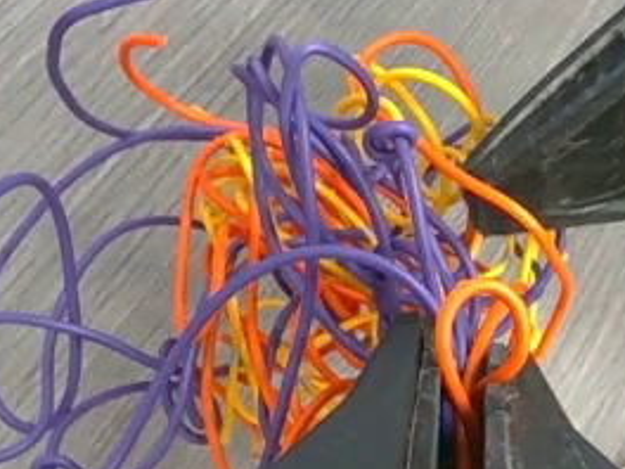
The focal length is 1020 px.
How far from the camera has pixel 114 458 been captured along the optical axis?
24.5cm

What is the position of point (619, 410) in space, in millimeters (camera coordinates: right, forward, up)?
(93, 300, -54)

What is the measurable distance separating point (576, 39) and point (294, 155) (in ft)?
0.75

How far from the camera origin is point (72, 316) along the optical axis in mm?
269

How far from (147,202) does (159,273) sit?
21mm

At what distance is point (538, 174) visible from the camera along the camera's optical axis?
0.15 meters

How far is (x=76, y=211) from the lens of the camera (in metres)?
0.28

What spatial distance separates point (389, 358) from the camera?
0.13 metres

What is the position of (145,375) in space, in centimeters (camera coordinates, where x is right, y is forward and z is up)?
(-4.1, 27.2, -3.6)

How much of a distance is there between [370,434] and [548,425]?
0.02m

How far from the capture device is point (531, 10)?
13.89 inches

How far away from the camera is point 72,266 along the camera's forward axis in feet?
0.89

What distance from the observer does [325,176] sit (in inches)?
6.17

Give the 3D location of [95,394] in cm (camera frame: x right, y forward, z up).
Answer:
(-5.2, 26.7, -4.0)

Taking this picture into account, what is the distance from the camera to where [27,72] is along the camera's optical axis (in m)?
0.30
